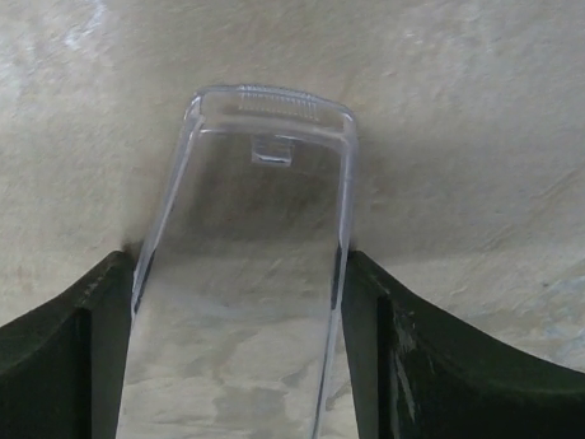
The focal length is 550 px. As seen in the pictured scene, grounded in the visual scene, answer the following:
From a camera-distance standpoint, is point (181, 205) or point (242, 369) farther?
point (242, 369)

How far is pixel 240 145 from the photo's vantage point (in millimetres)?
127

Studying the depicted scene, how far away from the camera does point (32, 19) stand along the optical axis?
0.106 metres

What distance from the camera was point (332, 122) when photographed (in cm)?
12.6

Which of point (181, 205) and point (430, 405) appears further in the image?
point (181, 205)

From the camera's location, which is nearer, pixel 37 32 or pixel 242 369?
pixel 37 32

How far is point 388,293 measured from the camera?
111 mm

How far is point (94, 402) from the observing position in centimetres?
10.0

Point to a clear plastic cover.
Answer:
(261, 183)

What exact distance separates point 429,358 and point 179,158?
73mm

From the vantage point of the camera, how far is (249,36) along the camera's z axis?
0.112m

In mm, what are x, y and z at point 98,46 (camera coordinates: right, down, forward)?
(-40, -36, 111)

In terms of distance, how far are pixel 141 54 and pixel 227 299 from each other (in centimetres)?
7.6

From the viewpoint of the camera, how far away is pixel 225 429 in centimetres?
20.4

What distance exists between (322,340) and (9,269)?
9.5 centimetres

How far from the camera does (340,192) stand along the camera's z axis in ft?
0.447

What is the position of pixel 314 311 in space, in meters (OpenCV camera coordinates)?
(0.006, 0.027, 0.165)
